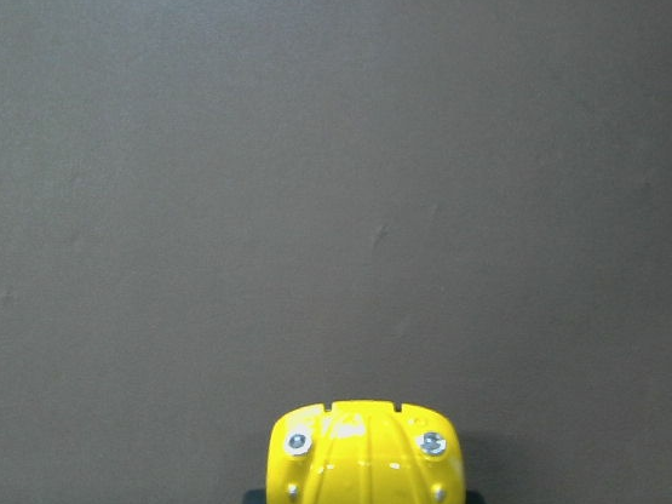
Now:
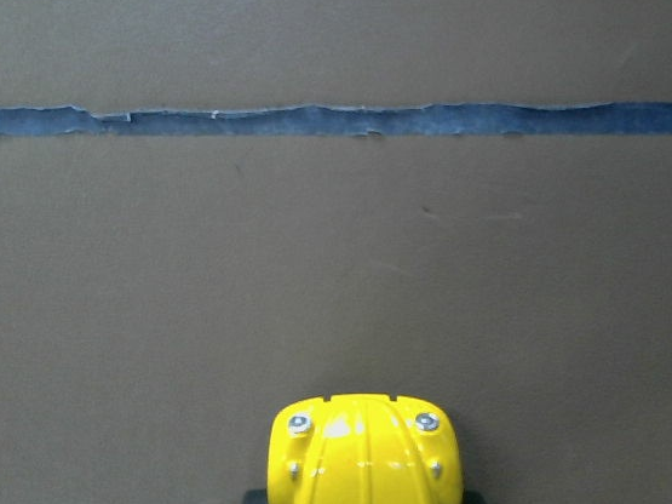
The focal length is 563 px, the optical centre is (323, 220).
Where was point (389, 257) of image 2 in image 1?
out of view
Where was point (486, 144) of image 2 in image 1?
out of view
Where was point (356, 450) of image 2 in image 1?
moved
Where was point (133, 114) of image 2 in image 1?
out of view
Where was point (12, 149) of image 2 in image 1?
out of view
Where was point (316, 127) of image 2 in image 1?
out of view
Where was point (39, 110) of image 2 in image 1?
out of view
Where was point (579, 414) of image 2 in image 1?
out of view
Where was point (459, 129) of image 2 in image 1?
out of view
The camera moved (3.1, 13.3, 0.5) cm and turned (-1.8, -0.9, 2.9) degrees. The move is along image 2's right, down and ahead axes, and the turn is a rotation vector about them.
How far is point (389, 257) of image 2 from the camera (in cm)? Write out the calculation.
Match in image 1: out of view, so can't triangulate
Depth ≈ 16.3 cm
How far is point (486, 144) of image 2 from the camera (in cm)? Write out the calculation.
Match in image 1: out of view, so can't triangulate
Depth ≈ 16.6 cm
